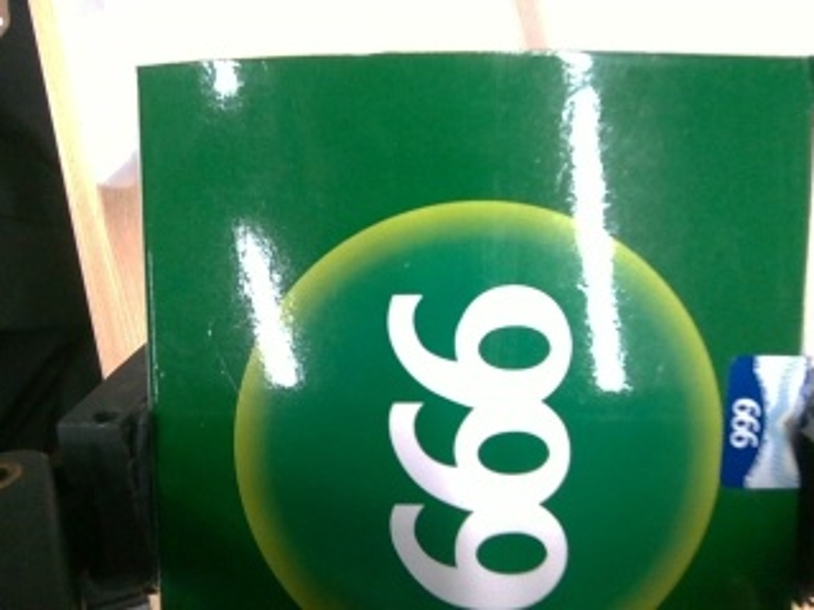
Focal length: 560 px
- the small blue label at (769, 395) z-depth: 7 centimeters
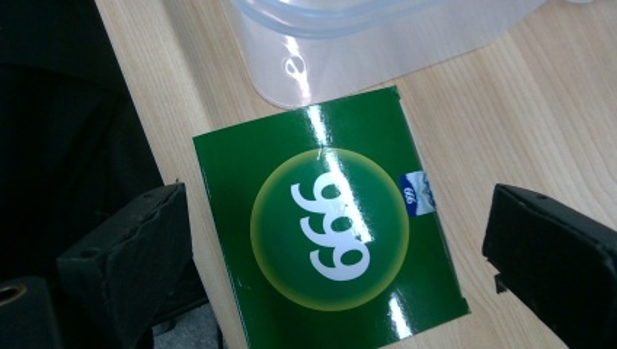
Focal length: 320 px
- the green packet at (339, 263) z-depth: 11 centimeters
